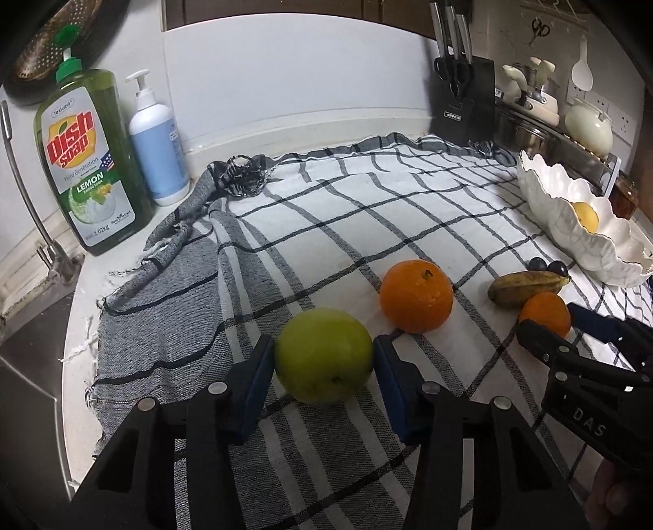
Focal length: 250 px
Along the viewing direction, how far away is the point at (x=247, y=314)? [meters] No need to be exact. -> 0.16 m
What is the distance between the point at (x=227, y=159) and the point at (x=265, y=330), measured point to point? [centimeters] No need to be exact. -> 30 cm
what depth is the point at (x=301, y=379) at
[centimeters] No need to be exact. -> 10 cm
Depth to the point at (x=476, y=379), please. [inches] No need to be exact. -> 5 in
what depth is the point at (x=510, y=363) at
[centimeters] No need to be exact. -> 13 cm
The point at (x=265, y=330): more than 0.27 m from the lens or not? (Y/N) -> N
